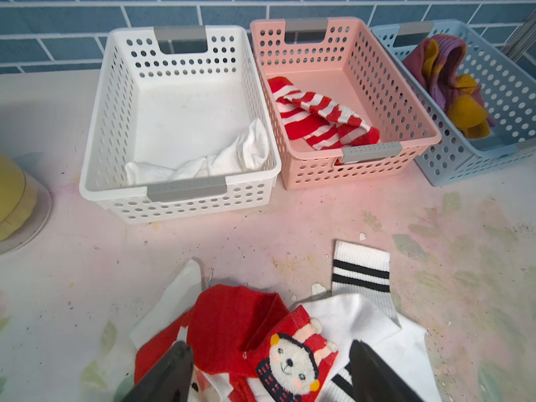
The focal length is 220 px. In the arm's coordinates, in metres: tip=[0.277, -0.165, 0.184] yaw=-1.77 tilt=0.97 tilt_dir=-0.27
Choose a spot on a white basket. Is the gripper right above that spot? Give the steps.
White basket: pixel (174, 106)
Where the gripper would land: (257, 344)
Gap right in the picture ≈ -0.153 m
Gap up in the picture ≈ 0.349 m
Picture right, in the arm's axes = (cos(yaw), sin(yaw)) = (cos(-1.77), sin(-1.77)) = (-0.198, -0.980)
Picture up, in the arm's axes = (-sin(yaw), cos(yaw)) = (0.980, -0.198)
Move = gap right × picture right + gap up × picture up = -0.153 × (-0.198, -0.980) + 0.349 × (0.980, -0.198) = (0.372, 0.081) m
New position = tip + move = (0.277, -0.165) + (0.372, 0.081) = (0.649, -0.084) m
Length of the move = √(0.372² + 0.081²) = 0.381 m
Lined up (within 0.02 m)? 0.381 ≥ 0.02, so no
